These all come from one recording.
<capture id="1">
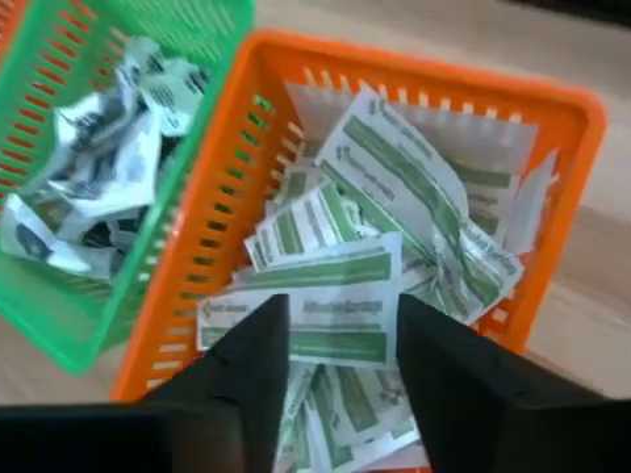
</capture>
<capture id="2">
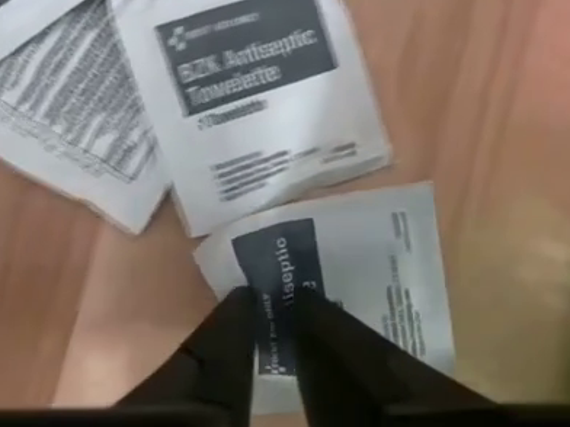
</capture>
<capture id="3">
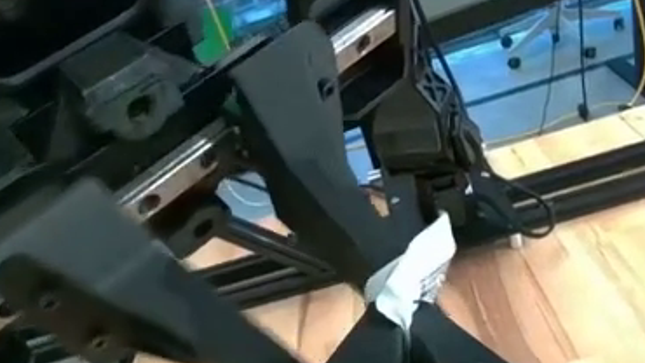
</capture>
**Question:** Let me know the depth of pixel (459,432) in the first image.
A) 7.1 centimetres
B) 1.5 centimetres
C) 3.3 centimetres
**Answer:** A

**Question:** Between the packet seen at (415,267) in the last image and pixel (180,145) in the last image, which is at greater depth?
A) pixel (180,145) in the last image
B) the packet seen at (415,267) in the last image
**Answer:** A

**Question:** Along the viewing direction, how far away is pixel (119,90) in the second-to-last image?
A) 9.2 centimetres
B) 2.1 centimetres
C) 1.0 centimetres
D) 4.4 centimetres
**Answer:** A

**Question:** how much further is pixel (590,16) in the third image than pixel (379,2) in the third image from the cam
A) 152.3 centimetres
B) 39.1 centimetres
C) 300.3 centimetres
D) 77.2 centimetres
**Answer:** C

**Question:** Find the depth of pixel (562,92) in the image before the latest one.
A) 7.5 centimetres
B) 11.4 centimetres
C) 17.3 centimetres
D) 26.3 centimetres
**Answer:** B

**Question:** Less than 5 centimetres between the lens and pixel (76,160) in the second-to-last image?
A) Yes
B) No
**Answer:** B

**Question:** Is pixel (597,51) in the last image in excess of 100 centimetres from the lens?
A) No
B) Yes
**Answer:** B

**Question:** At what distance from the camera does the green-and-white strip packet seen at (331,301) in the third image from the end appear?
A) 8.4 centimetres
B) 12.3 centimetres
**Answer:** B

